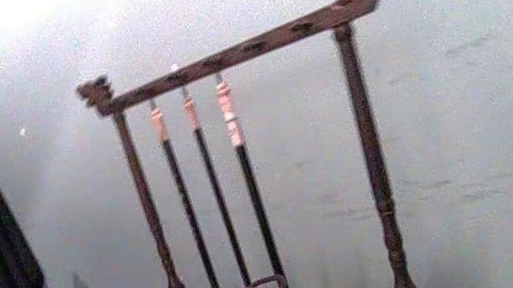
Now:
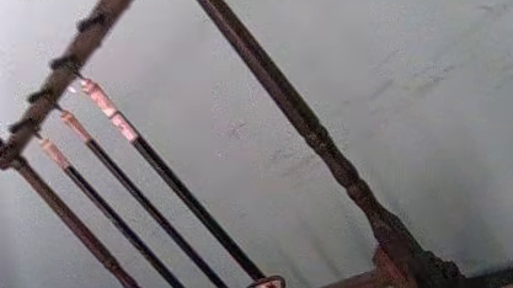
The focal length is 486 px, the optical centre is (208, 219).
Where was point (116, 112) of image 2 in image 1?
[234, 118]
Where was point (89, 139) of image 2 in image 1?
[197, 128]
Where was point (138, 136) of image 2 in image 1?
[242, 143]
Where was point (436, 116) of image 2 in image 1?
[469, 222]
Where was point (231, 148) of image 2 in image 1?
[291, 176]
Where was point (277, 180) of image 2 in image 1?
[317, 217]
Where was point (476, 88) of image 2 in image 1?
[510, 214]
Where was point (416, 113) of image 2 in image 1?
[455, 214]
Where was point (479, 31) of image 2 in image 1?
out of view
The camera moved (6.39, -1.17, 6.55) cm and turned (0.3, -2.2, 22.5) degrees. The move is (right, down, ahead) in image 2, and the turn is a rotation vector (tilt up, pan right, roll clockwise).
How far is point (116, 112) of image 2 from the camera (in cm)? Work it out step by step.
Same point in image 1: (234, 118)
Lens distortion: small
Without the rotation = (234, 118) rotated by (-0.3, 2.2, -22.5) degrees = (212, 115)
Shift in x = 212 − 116 = 96 px
Pixels from centre = 212 − 208 = 4 px
Depth = (focal length × move right − pixels from centre × move ahead) / shift = (486 × 6.39 − 4 × 6.55) / 96 = (3105.54 − 26.2) / 96 = 3079.34 / 96 = 32.1 cm
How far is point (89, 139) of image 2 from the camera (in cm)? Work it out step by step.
Same point in image 1: (197, 128)
Lens distortion: small
Without the rotation = (197, 128) rotated by (-0.3, 2.2, -22.5) degrees = (182, 138)
Shift in x = 182 − 89 = 93 px
Pixels from centre = 182 − 208 = -26 px
Depth = (focal length × move right − pixels from centre × move ahead) / shift = (486 × 6.39 − (-26) × 6.55) / 93 = (3105.54 − (-170.3)) / 93 = 3275.84 / 93 = 35.2 cm
